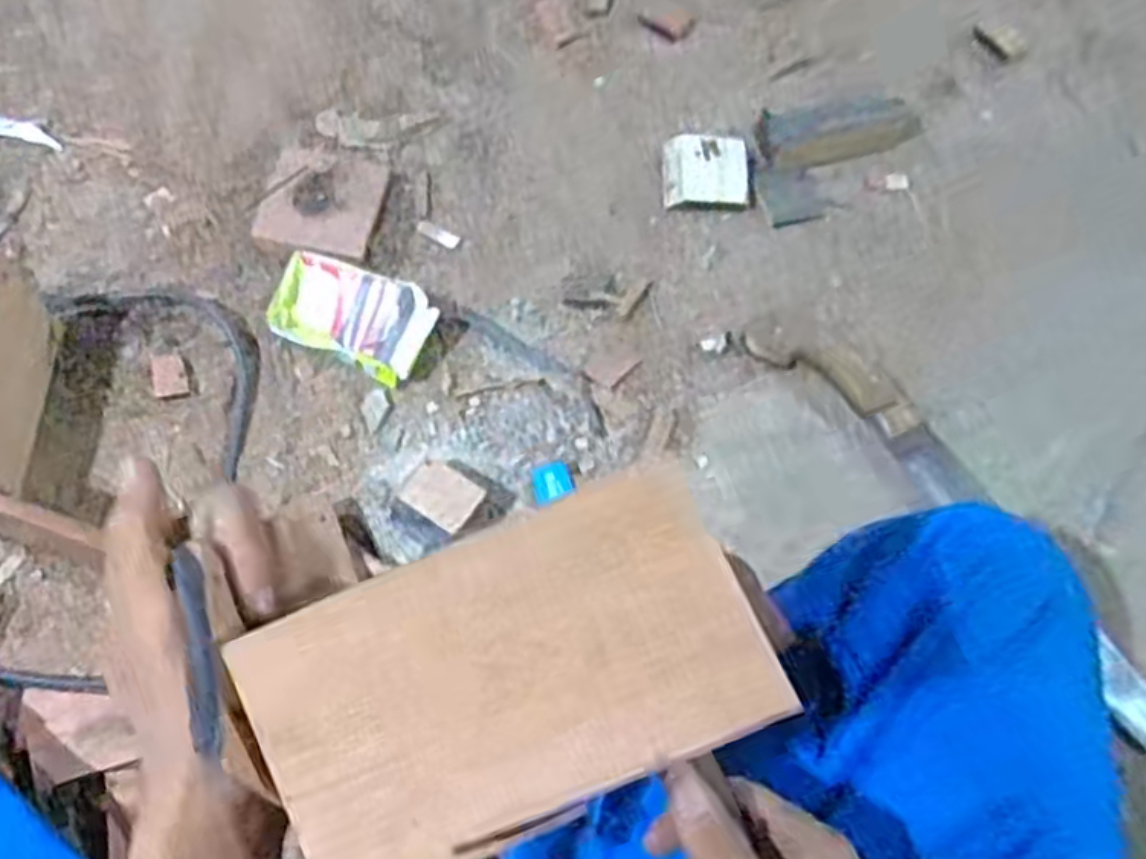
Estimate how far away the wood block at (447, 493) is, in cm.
58.8
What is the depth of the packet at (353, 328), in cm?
62.9
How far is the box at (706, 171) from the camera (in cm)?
67.3
